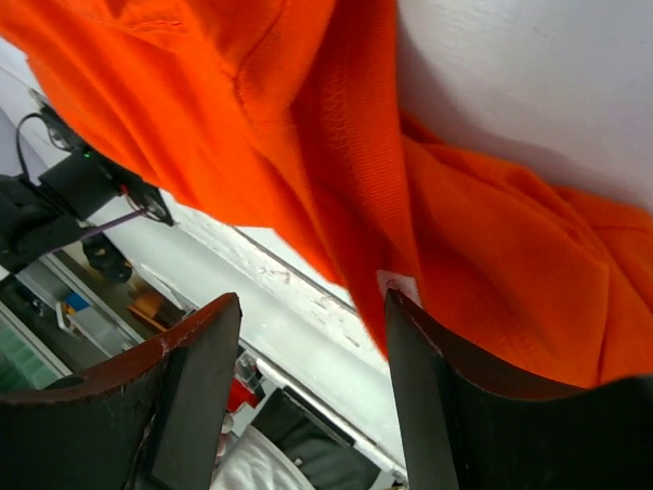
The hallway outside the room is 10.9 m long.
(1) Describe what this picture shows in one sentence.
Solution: A gripper's two dark fingers reach toward a piece of bright orange clothing draped over the edge of a white surface, with other equipment and clutter in the background.
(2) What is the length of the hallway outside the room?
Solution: 10.9 m
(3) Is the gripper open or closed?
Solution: The gripper is open.
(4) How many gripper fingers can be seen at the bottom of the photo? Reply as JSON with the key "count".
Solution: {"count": 2}
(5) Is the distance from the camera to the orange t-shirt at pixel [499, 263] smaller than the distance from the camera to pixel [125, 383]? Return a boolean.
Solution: False
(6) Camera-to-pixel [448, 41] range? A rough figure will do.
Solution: Approx. 5 inches
